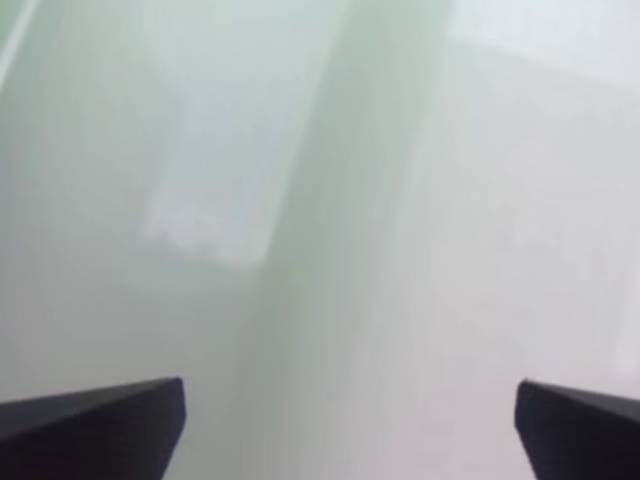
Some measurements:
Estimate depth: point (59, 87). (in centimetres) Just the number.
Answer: 70.6
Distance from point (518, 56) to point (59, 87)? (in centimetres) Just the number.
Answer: 60.9
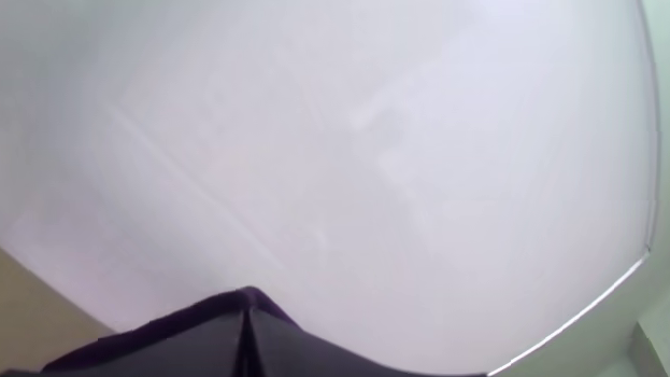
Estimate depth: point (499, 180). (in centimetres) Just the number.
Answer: 66.9
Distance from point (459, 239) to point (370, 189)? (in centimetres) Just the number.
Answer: 24.2
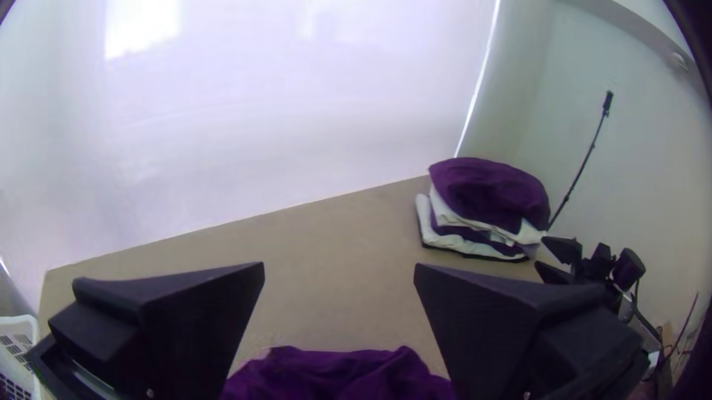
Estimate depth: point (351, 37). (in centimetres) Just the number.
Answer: 53.2
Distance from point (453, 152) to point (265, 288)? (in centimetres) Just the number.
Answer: 99.6
